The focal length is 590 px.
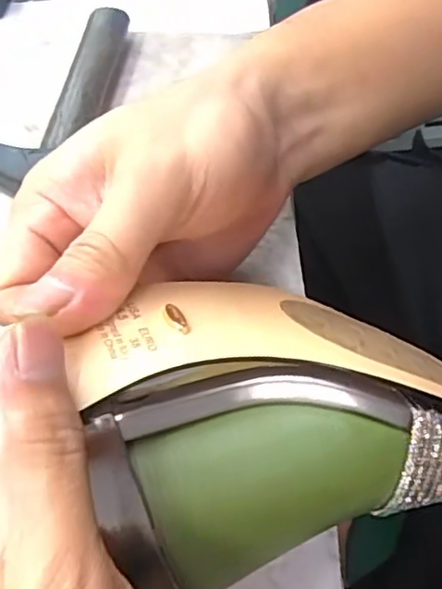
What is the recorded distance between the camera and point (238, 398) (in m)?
0.184

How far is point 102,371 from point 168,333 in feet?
0.077

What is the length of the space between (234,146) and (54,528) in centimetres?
12.1

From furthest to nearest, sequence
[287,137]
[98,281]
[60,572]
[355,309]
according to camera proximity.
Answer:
[355,309]
[287,137]
[98,281]
[60,572]

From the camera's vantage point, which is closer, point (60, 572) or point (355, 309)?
point (60, 572)

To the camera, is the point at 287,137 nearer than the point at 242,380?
No

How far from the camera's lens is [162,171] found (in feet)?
0.618

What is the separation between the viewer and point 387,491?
187 mm

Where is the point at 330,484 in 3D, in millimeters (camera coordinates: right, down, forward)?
(34, 57, 185)

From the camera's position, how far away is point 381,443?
7.14 inches

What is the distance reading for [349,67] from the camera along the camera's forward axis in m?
0.241

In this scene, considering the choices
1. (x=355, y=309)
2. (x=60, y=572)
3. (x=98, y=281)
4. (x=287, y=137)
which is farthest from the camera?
(x=355, y=309)

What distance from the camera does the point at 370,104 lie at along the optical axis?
250 millimetres

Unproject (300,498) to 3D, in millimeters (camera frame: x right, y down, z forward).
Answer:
(25, 61, 185)

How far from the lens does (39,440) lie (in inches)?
5.67

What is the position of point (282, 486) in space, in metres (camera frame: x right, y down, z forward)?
(0.019, 0.057, 0.185)

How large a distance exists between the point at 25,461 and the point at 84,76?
230 mm

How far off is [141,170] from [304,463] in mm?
105

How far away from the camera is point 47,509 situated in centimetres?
14.0

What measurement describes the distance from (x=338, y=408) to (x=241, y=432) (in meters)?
0.030

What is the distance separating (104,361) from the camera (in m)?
0.176

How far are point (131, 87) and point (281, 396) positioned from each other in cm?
22.1
